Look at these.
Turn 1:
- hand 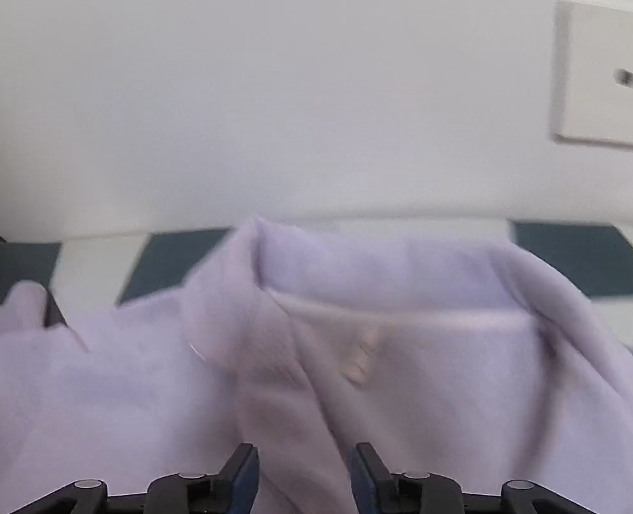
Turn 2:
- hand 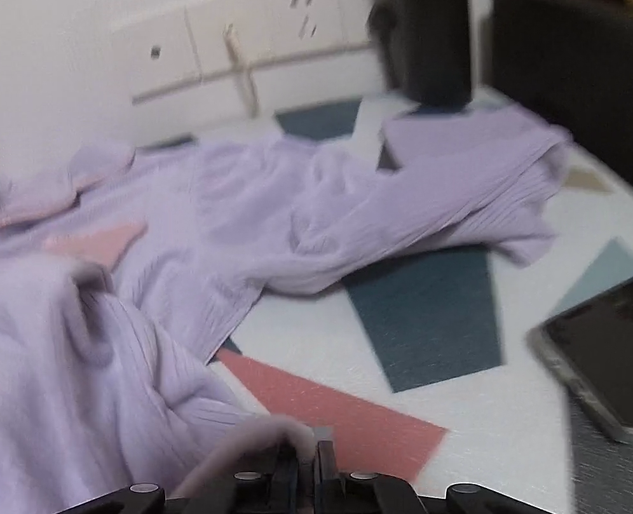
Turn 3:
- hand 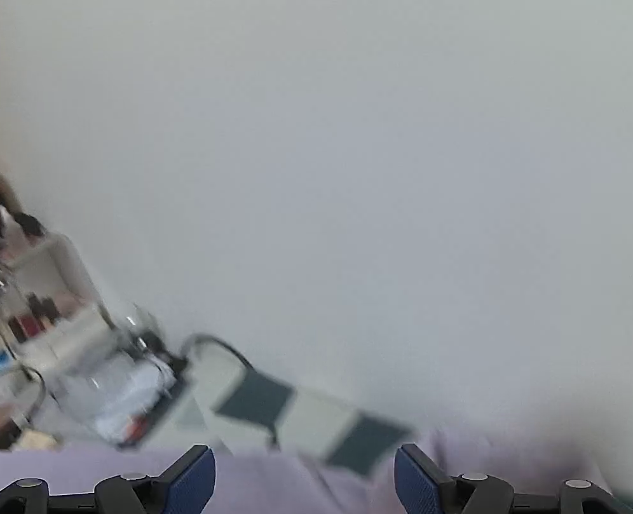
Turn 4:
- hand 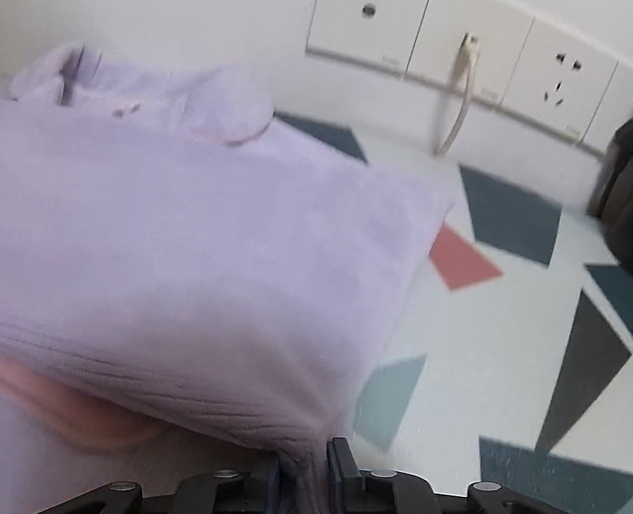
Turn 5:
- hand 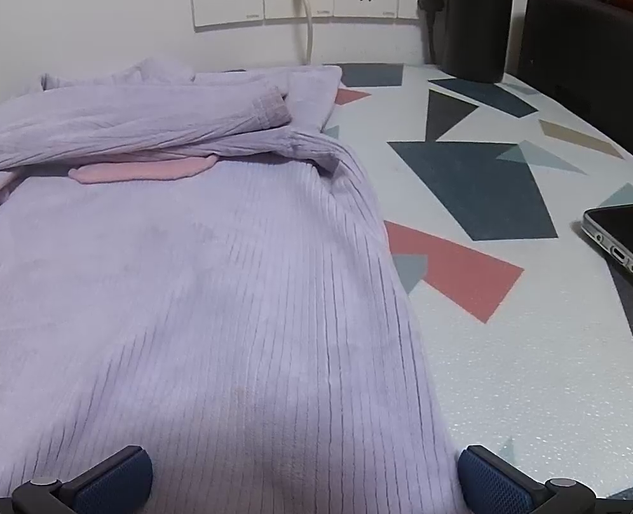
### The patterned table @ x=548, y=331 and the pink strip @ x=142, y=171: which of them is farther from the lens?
the pink strip

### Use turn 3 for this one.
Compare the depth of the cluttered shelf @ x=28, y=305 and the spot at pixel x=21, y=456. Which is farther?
the cluttered shelf @ x=28, y=305

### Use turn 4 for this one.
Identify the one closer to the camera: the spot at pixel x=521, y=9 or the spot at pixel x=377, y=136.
the spot at pixel x=521, y=9

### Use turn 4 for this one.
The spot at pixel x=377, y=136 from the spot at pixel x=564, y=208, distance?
0.189 meters

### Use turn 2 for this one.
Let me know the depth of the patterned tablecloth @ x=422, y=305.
0.271 meters

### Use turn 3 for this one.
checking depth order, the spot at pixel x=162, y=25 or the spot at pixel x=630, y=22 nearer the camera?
the spot at pixel x=630, y=22

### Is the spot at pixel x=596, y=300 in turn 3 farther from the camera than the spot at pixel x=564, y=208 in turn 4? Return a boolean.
false

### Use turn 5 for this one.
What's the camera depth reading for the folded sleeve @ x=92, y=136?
0.296 meters

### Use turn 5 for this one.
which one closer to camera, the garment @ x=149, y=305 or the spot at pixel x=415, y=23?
the garment @ x=149, y=305

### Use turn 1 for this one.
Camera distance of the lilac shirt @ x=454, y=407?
0.221 meters

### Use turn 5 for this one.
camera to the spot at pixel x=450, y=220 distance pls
0.277 meters

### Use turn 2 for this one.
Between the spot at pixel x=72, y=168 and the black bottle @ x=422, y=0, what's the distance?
0.405 meters

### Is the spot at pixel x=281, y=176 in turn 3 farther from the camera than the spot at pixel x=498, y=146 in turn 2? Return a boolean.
true

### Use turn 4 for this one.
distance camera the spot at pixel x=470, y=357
0.241 meters

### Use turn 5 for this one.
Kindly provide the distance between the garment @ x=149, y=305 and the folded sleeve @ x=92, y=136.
0.164 meters

